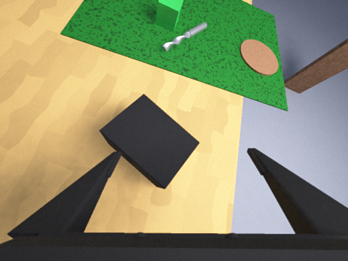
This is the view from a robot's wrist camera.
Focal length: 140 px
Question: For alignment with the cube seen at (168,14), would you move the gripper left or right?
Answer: left

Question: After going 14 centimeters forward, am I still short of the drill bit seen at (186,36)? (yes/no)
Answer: yes

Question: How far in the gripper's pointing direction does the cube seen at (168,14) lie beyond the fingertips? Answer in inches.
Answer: 8.8

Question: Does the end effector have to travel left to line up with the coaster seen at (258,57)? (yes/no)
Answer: no

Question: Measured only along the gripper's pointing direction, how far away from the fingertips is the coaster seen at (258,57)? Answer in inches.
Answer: 10.2

